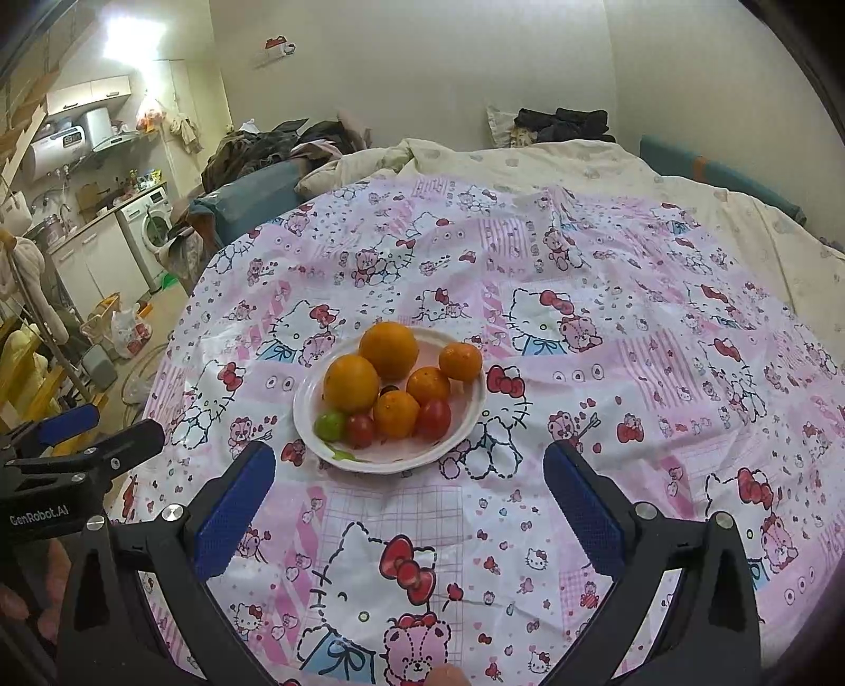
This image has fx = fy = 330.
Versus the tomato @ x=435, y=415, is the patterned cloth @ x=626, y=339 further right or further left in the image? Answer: right
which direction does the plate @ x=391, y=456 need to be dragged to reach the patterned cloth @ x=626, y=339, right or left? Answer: right
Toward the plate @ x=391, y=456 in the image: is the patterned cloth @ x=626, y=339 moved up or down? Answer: down
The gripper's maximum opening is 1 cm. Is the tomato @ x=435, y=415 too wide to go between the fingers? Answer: Yes
